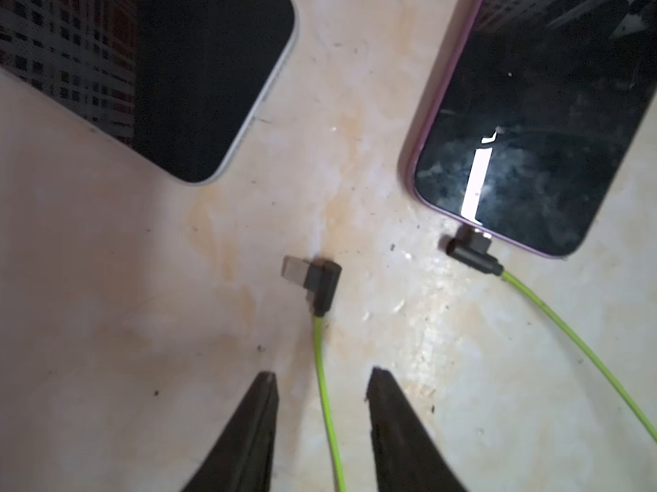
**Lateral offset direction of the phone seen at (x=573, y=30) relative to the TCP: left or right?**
right

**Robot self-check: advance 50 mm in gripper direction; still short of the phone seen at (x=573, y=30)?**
Yes

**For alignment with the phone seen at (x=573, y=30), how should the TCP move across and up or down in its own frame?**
89 mm to the right / 91 mm up

